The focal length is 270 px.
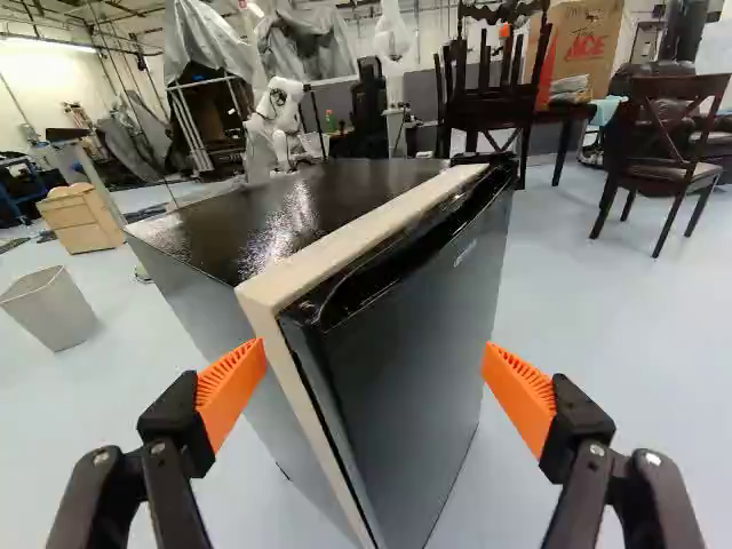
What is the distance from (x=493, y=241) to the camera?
0.446 metres

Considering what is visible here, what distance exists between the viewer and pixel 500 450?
32.16 inches

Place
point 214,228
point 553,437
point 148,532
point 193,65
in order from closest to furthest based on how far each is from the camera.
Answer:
point 553,437 → point 214,228 → point 148,532 → point 193,65

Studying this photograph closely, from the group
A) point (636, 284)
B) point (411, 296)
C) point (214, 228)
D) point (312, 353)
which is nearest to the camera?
point (312, 353)

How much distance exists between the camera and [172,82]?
146.44 inches

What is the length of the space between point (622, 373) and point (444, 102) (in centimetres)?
229.8

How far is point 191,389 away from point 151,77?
9076 mm

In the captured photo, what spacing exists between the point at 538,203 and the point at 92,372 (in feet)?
10.767

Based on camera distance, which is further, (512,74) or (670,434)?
(512,74)

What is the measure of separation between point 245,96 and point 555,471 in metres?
5.399

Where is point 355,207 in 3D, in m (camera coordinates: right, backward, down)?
(-0.027, -0.333, -0.094)

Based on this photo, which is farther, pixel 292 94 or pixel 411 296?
pixel 292 94

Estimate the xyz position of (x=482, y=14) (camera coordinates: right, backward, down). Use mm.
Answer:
(627, -1600, -1623)

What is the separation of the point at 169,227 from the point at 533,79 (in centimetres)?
214.9

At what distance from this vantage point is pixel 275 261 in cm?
23.6

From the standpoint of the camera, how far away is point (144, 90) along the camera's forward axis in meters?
6.119

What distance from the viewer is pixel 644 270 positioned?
146.4 centimetres

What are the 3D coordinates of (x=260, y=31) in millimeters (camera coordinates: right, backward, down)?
(-1167, -2663, -2523)

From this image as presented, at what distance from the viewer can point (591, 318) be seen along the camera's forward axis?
3.988 ft

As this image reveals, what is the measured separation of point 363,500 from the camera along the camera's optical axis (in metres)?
0.320

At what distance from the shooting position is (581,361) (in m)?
1.036

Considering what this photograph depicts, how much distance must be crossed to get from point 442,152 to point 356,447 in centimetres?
271.0

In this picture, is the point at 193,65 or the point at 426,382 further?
the point at 193,65
